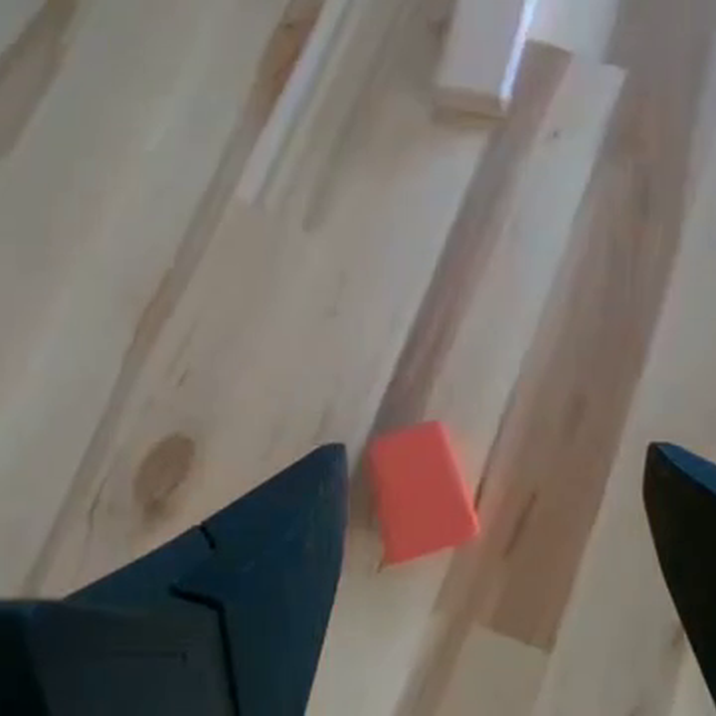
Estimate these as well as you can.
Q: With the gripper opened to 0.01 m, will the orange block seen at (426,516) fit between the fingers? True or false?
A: False
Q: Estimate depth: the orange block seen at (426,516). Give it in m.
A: 0.212
